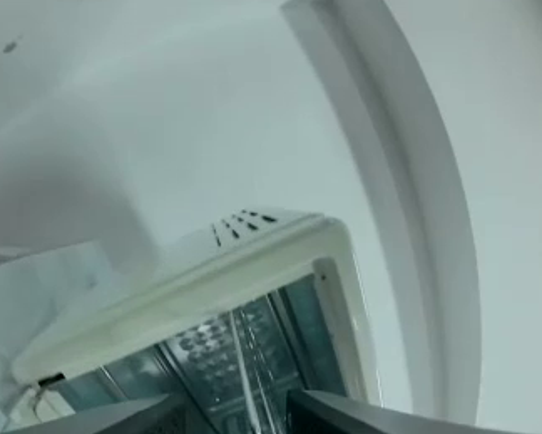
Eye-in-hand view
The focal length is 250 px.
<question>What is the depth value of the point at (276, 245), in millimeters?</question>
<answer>approx. 141 millimeters</answer>
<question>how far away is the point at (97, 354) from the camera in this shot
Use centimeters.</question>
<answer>approx. 11.8 centimeters</answer>
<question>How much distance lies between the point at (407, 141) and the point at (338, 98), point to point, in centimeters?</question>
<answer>approx. 19.9 centimeters</answer>
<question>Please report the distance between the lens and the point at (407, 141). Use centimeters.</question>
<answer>approx. 60.6 centimeters</answer>
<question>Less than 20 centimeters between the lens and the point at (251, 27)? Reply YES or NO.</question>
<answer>NO</answer>
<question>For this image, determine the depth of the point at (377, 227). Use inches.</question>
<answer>approx. 24.1 inches</answer>
